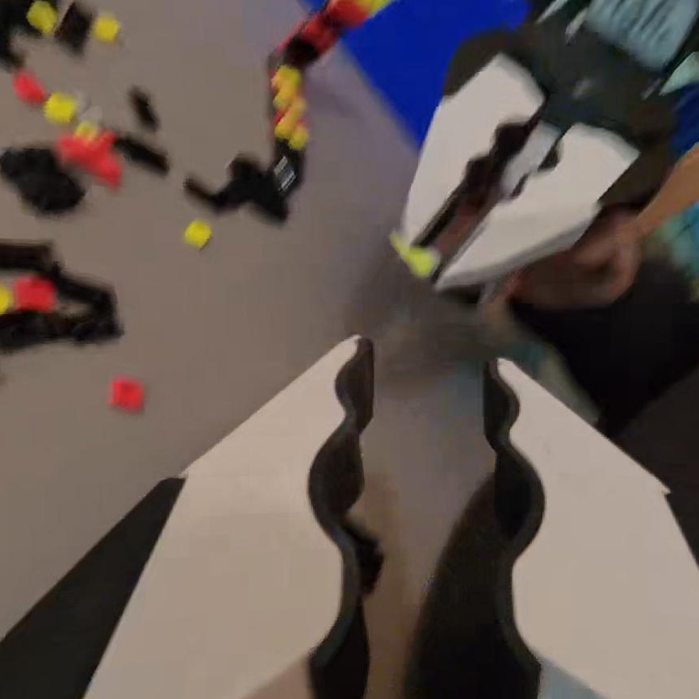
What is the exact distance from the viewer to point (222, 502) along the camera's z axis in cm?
9.3

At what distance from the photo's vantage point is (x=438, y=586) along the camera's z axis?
25.5 cm

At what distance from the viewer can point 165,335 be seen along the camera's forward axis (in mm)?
221

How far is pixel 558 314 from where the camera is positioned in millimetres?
363

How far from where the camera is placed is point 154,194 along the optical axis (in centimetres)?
25.4

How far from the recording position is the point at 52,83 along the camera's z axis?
0.245 meters

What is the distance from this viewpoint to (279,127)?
34.0 cm

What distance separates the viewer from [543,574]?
0.075m

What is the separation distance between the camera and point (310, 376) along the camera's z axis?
122 mm
